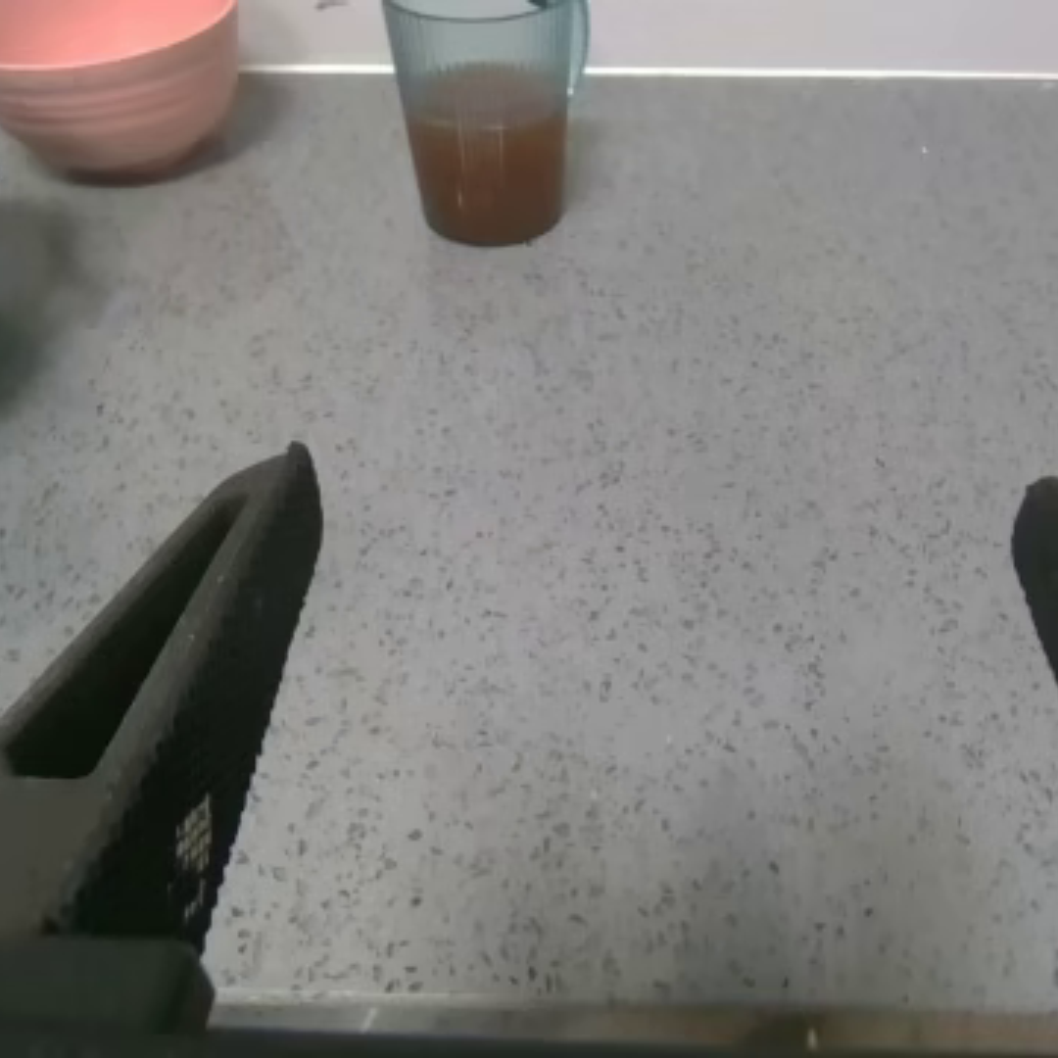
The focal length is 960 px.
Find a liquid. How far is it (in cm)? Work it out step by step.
Location: (489, 107)
Opposite edges: (486, 66), (486, 245)
Size in the image = 245 − 66 = 179 px
Real size ≈ 8.3 cm
Distance = focal length × real size / size in the image = 960 × 8.3 / 179 = 44.5 cm
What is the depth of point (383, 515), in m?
0.346
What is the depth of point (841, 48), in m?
0.600
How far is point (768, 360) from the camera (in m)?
0.408
